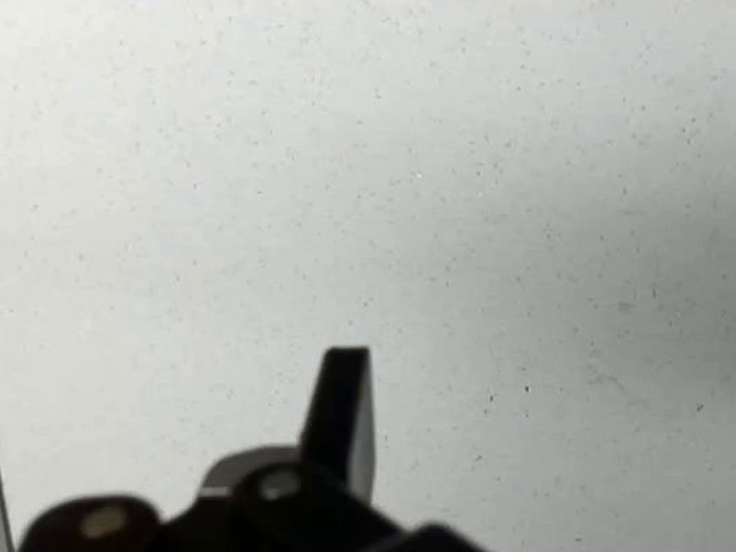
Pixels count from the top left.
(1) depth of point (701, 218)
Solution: 681 millimeters.
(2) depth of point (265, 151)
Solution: 739 millimeters.
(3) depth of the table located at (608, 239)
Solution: 701 millimeters.
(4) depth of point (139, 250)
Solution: 788 millimeters.
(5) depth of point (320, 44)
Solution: 705 millimeters.
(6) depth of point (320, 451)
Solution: 128 millimeters.
